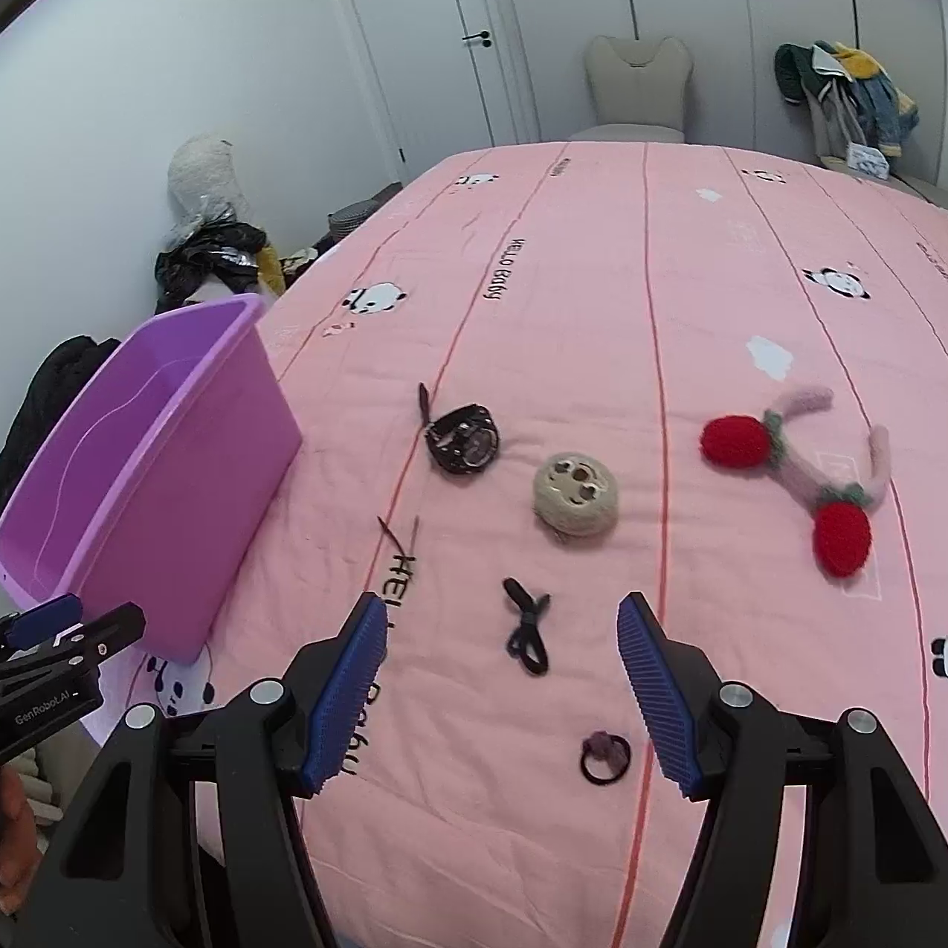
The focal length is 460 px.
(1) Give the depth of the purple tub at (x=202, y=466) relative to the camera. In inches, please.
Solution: 13.3
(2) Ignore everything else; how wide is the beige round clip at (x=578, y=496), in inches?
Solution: 2.7
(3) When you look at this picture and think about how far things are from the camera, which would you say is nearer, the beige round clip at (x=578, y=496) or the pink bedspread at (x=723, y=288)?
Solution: beige round clip
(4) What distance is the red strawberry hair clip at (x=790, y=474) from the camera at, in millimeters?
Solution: 352
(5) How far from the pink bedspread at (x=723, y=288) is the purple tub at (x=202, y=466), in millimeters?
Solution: 673
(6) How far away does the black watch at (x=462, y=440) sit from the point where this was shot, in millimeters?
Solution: 410
